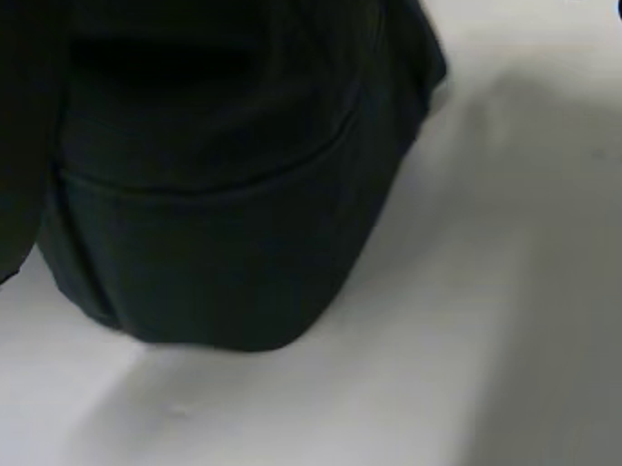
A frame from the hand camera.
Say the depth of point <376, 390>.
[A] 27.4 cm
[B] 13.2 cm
B
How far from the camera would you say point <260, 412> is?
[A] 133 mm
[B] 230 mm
A
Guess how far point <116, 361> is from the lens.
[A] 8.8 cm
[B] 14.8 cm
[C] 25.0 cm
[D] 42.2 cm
B
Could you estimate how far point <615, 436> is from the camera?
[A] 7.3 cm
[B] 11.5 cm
B
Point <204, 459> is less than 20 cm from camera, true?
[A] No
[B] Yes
B
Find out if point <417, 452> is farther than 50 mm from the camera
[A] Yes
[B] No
A
